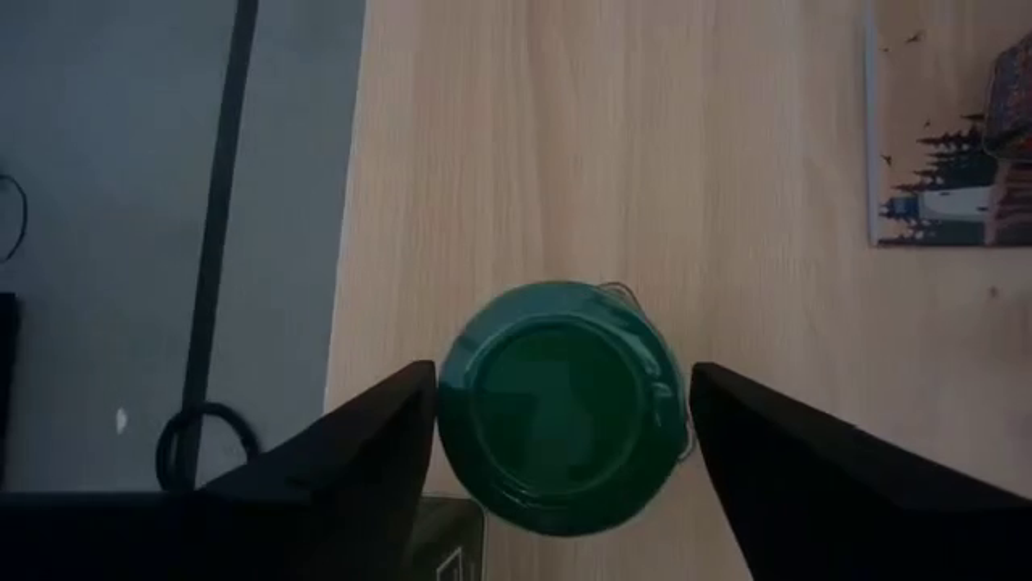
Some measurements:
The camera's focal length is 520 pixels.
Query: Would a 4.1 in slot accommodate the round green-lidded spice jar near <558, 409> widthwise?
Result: yes
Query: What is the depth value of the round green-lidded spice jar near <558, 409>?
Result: 0.097 m
